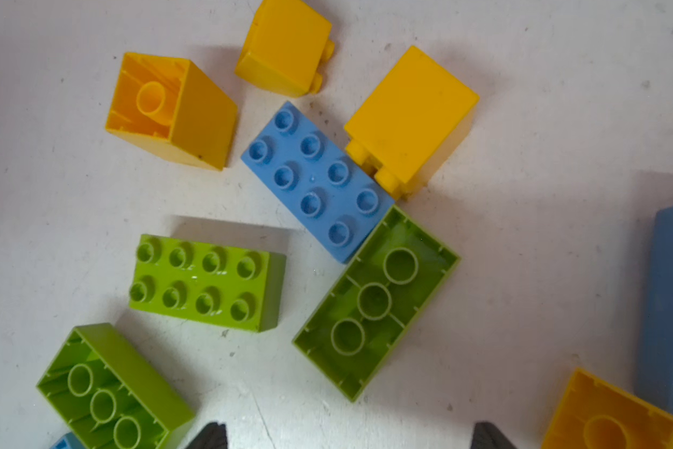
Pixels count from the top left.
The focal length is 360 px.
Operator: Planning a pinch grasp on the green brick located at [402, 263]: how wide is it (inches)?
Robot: The real-world width of the green brick located at [402, 263] is close to 1.3 inches.
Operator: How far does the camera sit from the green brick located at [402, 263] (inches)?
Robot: Relative to the camera, the green brick located at [402, 263] sits at a depth of 5.6 inches.
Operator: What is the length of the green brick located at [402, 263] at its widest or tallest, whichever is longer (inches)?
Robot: Taking its longest dimension, the green brick located at [402, 263] measures about 2.5 inches.
